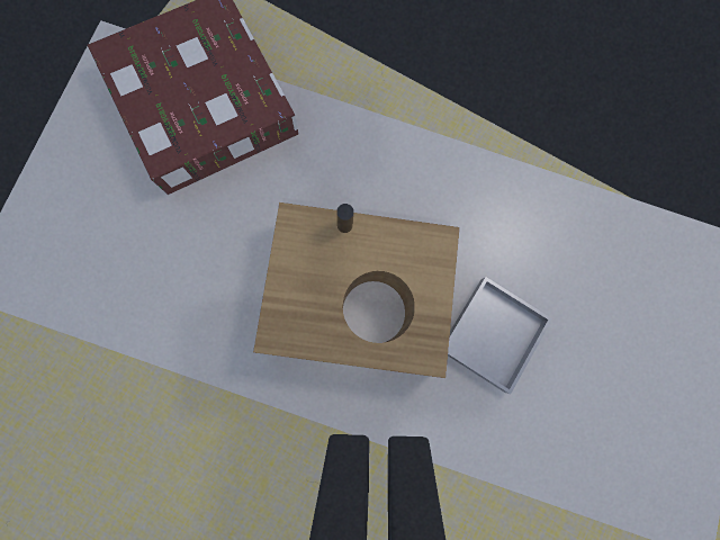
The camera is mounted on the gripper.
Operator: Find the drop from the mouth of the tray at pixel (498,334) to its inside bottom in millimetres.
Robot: ~10 millimetres
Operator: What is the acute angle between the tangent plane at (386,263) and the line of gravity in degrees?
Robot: ~90°
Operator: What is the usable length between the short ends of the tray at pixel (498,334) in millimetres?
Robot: ~68 millimetres
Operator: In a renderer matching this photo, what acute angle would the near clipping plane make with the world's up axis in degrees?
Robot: ~79°
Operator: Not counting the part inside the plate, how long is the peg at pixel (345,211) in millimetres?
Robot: ~34 millimetres
